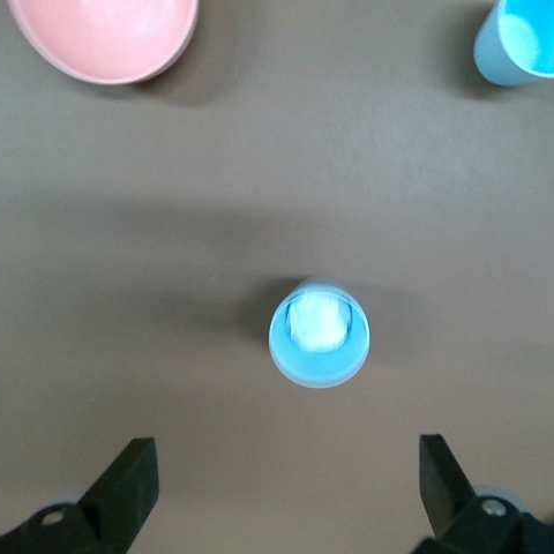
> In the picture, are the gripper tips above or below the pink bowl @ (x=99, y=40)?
below
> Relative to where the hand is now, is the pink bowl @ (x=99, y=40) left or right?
left
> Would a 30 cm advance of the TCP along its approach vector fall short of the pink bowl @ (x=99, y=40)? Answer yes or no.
no
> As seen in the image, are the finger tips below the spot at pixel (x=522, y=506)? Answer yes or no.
no
